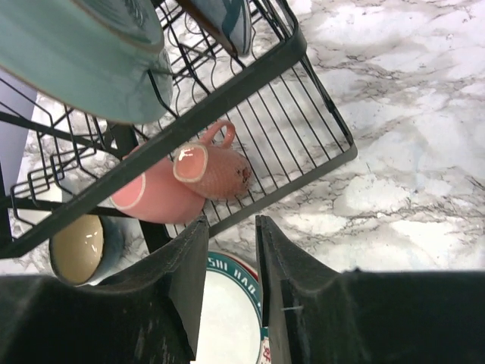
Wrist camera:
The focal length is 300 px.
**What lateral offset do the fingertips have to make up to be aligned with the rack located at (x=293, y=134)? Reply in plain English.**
With respect to the gripper tips, the lateral displacement of the rack located at (x=293, y=134) is 71 mm right.

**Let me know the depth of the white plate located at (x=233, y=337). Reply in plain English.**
The distance from the camera to the white plate located at (x=233, y=337) is 368 mm.

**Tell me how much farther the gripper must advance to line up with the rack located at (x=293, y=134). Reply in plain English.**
Only counting the approach direction, the rack located at (x=293, y=134) is forward of the fingertip plane by 222 mm.

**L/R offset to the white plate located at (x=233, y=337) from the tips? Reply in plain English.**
I need to move sideways to line up with the white plate located at (x=233, y=337), and the move is 9 mm left.

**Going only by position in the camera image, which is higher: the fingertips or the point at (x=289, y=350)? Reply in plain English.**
In the camera image, the fingertips appear higher than the point at (x=289, y=350).

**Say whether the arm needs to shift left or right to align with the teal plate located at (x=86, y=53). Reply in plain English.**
The side of the gripper that the teal plate located at (x=86, y=53) is on is the left.

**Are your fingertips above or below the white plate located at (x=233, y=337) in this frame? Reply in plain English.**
The fingertips appear above the white plate located at (x=233, y=337) in the frame.

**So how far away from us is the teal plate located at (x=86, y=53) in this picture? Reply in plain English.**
The camera is separated from the teal plate located at (x=86, y=53) by 124 mm.

